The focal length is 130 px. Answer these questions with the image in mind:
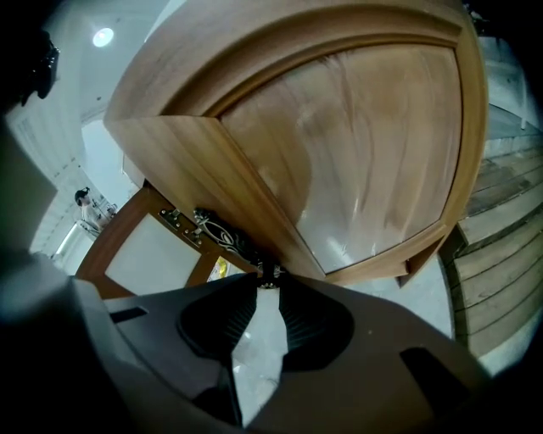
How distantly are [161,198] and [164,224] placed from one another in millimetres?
63

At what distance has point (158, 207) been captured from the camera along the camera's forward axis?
0.825 feet

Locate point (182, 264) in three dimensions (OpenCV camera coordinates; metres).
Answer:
(-0.225, 0.130, 0.278)

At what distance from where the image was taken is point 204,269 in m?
0.322

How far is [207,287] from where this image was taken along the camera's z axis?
0.207 ft

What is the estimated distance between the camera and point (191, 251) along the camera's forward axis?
305 millimetres

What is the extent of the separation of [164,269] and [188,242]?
3.70 inches

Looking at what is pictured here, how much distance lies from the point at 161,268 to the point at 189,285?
0.279ft

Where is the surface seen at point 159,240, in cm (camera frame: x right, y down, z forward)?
(-26.4, 6.2, 24.3)

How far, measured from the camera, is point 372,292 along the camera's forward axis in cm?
37.8

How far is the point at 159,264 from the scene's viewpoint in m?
0.231

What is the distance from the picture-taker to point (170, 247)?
0.860ft

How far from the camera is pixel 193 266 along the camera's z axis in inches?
11.85

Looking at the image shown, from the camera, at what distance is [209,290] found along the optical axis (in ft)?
0.200

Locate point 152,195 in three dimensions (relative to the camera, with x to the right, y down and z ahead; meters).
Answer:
(-0.285, -0.045, 0.242)
